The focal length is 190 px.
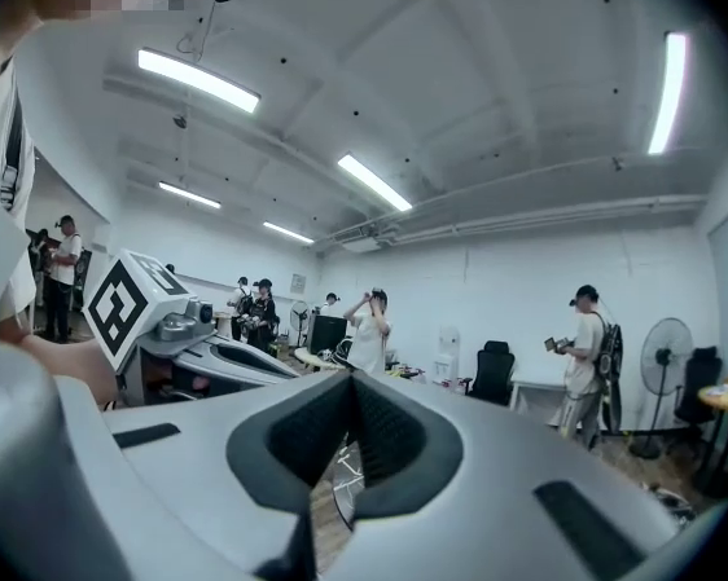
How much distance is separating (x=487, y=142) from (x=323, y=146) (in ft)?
7.607

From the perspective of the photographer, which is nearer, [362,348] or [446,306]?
[362,348]

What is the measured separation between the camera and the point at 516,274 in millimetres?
2426

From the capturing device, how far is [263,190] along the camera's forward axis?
3388 mm

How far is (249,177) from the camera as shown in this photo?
3007 mm

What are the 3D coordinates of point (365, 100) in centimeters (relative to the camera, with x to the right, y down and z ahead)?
(5.6, -218.3, 168.8)

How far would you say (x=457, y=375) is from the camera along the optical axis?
8.963 ft

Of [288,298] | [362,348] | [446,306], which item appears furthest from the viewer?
[288,298]

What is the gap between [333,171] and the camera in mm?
2795

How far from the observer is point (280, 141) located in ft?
6.929

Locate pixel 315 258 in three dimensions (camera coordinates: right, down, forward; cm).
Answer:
(-145.8, -97.0, 572.5)

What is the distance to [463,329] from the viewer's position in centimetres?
284.3

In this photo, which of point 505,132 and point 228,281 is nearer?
point 505,132

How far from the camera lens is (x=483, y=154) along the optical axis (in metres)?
2.204

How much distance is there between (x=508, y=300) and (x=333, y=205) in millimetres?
3522

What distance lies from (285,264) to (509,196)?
17.287 ft

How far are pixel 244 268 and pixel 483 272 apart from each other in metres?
5.118

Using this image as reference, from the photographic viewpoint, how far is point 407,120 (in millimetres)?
1924

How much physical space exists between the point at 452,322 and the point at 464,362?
63.7 cm

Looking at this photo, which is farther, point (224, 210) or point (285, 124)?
point (224, 210)

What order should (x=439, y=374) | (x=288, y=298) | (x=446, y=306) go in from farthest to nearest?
(x=288, y=298) → (x=446, y=306) → (x=439, y=374)

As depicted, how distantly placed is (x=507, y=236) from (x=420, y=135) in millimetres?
1939

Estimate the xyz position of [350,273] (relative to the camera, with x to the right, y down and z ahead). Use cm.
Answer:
(-34.3, -42.7, 494.8)
